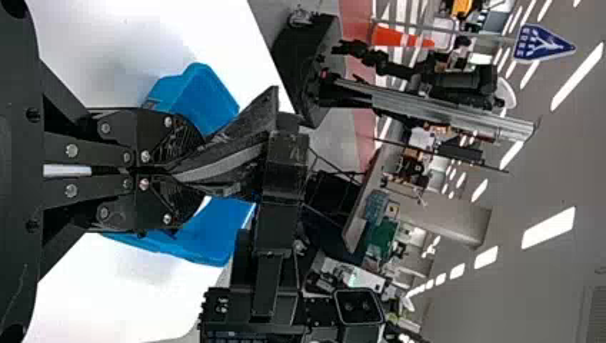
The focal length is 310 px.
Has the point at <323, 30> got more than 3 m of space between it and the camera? No.
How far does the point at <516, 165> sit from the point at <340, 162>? ~3.61 m.
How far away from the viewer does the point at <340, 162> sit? ~4.43 m.
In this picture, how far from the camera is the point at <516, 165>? ~5.66 m.
